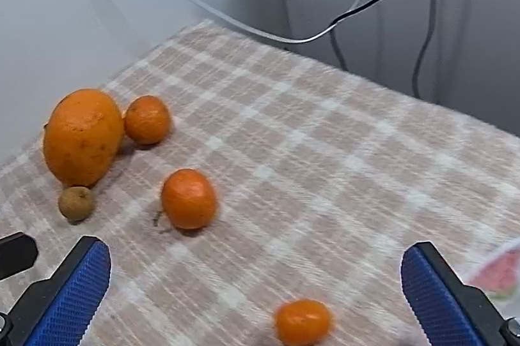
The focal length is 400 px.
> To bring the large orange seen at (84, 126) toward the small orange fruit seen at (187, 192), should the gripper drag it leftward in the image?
No.
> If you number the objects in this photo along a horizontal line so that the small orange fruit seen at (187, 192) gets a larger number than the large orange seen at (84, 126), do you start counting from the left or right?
Left.
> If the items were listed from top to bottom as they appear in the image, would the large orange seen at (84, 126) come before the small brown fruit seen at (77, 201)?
Yes.
